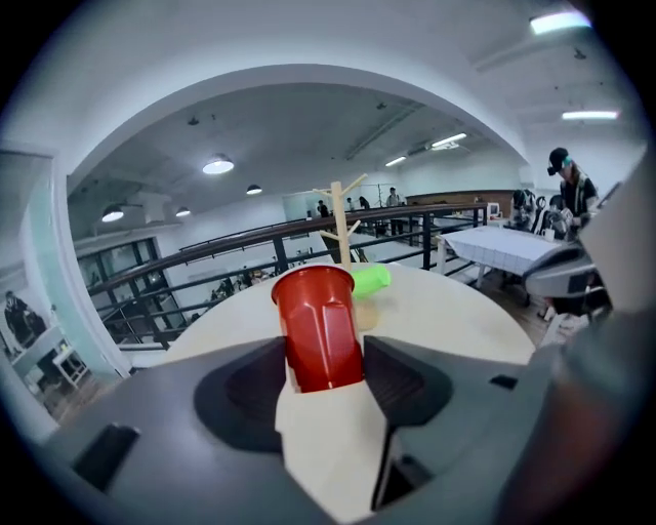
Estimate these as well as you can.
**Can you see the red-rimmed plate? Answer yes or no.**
no

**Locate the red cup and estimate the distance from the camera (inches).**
319,325, 3.6 inches

